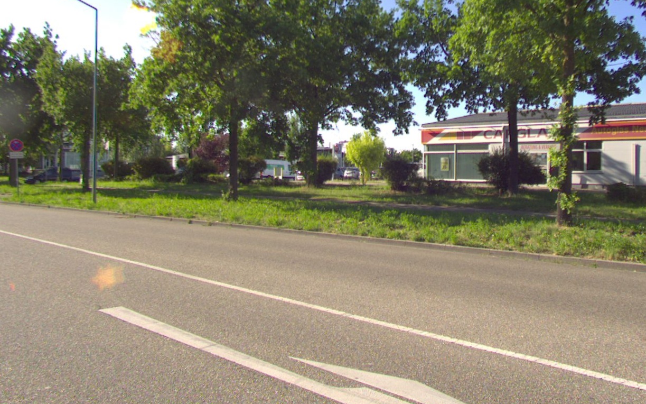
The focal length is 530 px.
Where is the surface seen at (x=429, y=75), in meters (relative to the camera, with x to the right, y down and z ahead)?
(4.20, -4.80, 20.09)

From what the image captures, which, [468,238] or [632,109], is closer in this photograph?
[468,238]

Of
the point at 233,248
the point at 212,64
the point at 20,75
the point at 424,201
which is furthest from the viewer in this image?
the point at 20,75

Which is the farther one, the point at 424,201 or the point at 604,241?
the point at 424,201

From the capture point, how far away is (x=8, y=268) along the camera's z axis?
8687 mm

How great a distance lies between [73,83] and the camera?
28.1 meters

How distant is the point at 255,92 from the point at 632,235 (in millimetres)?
11235

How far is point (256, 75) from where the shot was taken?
1669 centimetres

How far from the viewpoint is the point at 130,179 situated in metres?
45.2

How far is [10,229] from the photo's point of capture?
15.0m

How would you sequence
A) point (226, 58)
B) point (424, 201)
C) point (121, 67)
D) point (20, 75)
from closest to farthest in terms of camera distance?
point (226, 58) → point (424, 201) → point (121, 67) → point (20, 75)

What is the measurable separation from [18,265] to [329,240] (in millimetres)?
6493

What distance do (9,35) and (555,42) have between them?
35.0m

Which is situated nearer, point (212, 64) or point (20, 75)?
point (212, 64)

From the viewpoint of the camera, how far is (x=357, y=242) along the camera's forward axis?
1256 centimetres

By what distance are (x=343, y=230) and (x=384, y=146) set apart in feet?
95.3

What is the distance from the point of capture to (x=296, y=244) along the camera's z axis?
39.6 feet

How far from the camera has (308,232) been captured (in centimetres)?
1372

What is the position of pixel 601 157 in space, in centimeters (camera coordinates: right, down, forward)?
(1952, -297, 3534)

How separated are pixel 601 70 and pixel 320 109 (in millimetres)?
10381

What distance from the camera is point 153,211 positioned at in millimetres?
19424

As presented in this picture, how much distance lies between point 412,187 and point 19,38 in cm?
2996

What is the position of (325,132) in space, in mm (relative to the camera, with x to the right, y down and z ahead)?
(104, -2365, 18417)
